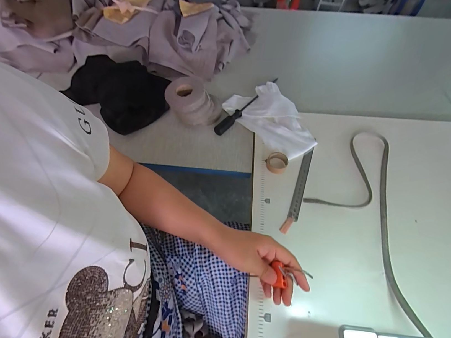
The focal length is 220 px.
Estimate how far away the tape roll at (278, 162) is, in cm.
47.9
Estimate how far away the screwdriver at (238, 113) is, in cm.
59.6
